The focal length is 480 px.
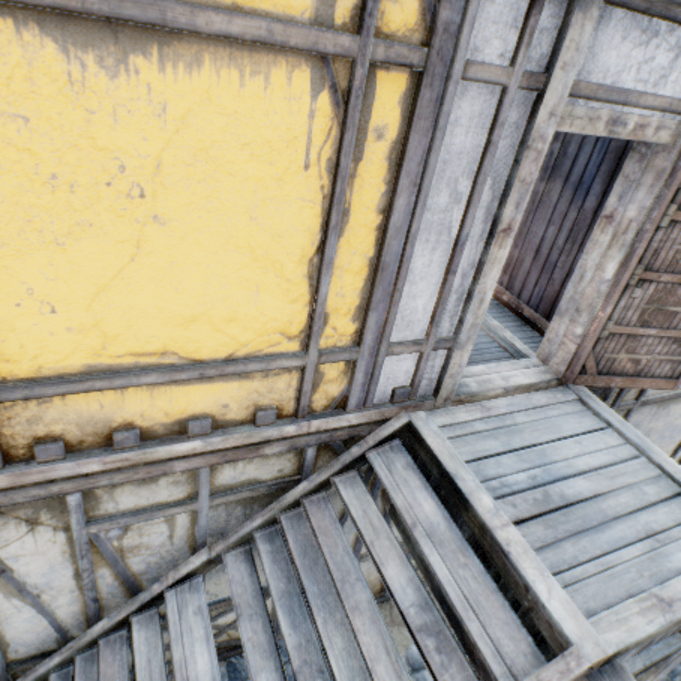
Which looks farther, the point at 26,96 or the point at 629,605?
the point at 629,605

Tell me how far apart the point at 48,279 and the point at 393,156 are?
1.82m

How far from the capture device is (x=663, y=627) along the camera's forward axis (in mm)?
2672

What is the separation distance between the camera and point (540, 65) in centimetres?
257

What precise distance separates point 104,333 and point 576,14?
116 inches

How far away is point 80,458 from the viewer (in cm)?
282

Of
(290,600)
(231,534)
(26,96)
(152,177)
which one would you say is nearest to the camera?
(26,96)

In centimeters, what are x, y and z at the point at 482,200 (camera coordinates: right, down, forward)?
(88, -88, 295)

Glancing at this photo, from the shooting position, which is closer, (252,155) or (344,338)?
(252,155)

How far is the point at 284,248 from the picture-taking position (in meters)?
2.60

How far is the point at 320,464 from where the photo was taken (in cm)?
377

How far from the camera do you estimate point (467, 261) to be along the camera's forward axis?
3202mm

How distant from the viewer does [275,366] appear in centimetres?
302

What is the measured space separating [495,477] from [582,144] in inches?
135

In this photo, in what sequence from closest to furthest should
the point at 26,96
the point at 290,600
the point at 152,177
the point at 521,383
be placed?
the point at 26,96, the point at 152,177, the point at 290,600, the point at 521,383

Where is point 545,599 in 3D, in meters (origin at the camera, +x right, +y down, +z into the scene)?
(1.08, 1.36, 2.64)

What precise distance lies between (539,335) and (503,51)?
3550mm

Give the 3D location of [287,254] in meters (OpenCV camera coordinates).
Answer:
(-0.30, -0.48, 2.63)

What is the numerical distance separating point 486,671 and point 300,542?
1394 mm

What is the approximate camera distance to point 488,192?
2.94m

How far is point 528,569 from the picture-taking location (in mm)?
2765

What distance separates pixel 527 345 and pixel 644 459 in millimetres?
1658

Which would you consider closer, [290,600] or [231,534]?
[290,600]
